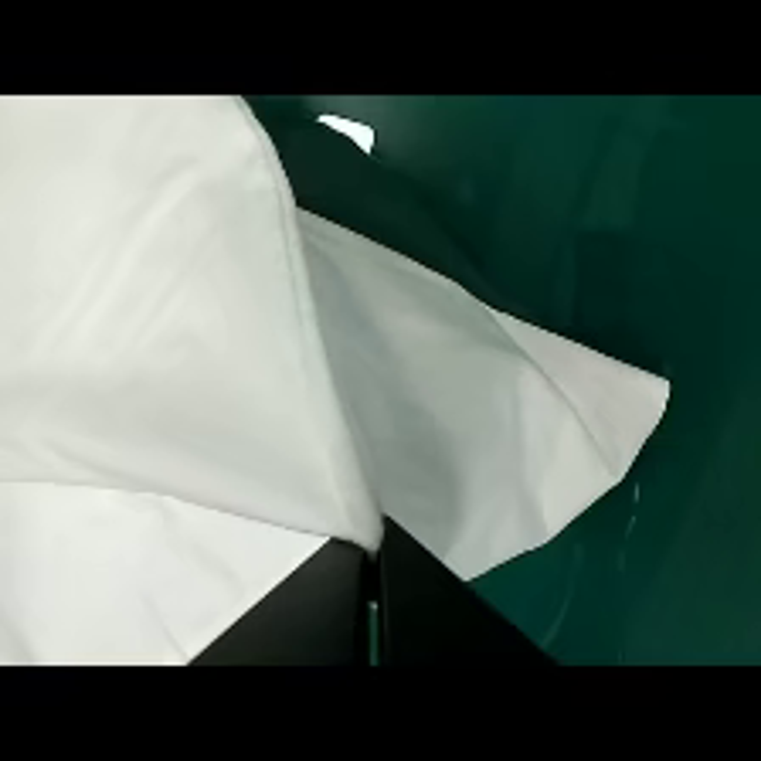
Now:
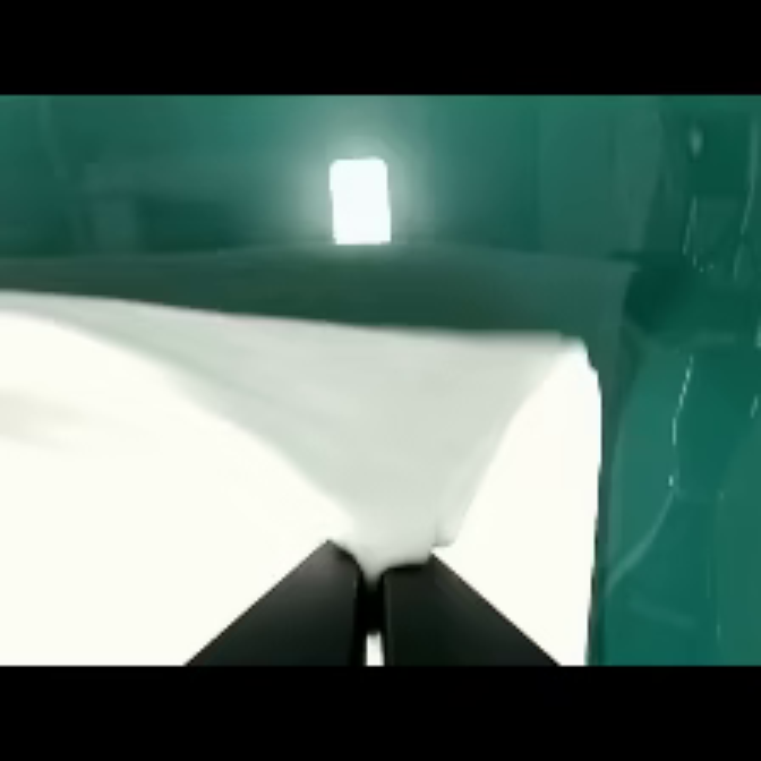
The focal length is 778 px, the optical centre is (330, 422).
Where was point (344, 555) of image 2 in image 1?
on the gripper
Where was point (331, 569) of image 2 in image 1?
on the gripper
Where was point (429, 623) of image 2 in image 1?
on the gripper
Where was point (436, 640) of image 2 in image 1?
on the gripper
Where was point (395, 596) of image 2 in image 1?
on the gripper
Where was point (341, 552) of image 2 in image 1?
on the gripper
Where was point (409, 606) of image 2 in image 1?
on the gripper
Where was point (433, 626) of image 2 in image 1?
on the gripper
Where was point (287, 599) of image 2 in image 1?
on the gripper
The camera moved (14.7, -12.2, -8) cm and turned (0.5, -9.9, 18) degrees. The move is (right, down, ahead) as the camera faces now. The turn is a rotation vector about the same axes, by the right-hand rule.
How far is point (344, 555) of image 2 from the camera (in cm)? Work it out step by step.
Same point in image 1: it moves with the camera, so can't triangulate
Estimated depth ≈ 14.2 cm
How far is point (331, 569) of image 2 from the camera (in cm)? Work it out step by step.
Same point in image 1: it moves with the camera, so can't triangulate
Estimated depth ≈ 13.6 cm
